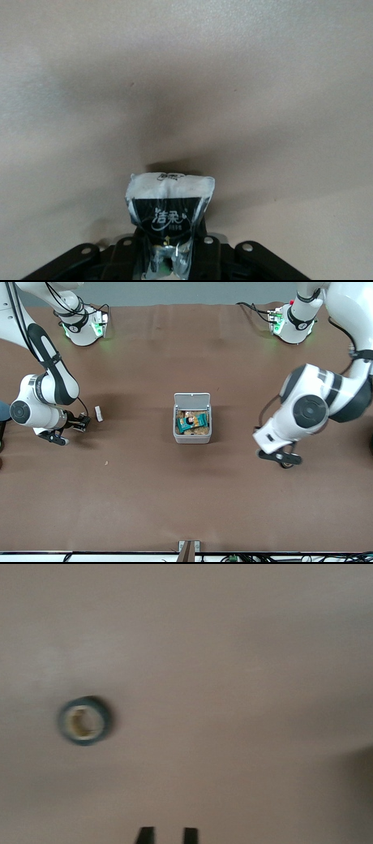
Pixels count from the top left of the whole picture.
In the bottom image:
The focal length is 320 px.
* **camera-to-tape at <84, 721> distance (millimeters):** 345
* **width of the tape at <84, 721> (millimeters):** 62
